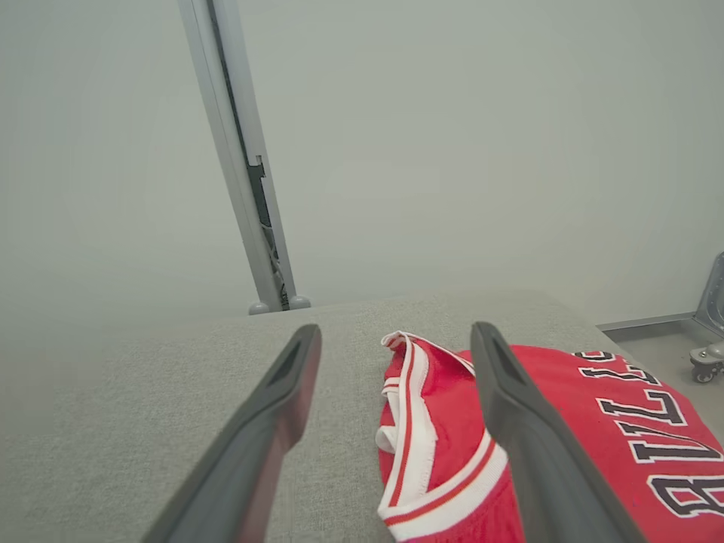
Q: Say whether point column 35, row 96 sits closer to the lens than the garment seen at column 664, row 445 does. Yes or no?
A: no
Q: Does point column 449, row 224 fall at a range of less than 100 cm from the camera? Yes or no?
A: yes
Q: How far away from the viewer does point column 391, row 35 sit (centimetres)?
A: I'd estimate 56.9 cm.
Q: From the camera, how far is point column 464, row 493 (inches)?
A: About 6.6 in.
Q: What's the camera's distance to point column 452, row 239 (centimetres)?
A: 70.4 cm, roughly.
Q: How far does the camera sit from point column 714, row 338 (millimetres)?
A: The camera is 760 mm from point column 714, row 338.
